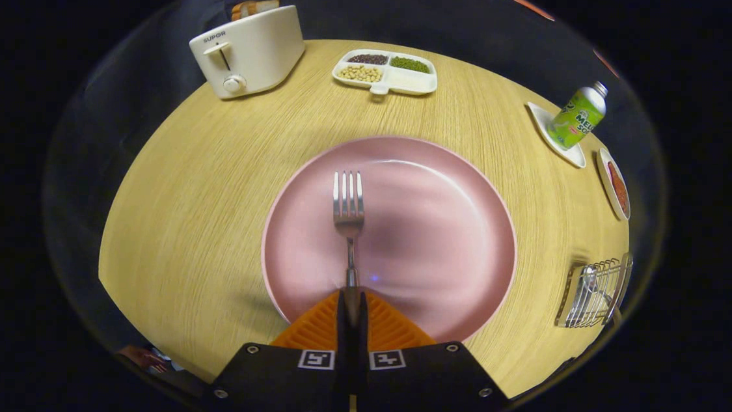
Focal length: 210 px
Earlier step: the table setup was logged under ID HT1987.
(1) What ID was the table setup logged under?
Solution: HT1987
(2) What is the Euclidean distance between pixel 290,71 and the spot at pixel 192,193 (mm)? A rough figure will do.
Solution: 297
(3) How far off is the fork at pixel 348,217 from whoever took this picture (mm)? A rough figure will do.
Solution: 176
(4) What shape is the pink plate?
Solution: The pink plate is round.
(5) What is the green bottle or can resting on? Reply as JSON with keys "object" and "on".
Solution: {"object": "green bottle or can", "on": "small white dish"}
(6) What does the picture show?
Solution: A gripper holds a fork over a pink plate on a wooden table, with a white toaster, a divided dish of beans or grains, a green drink container and a wire rack around it.
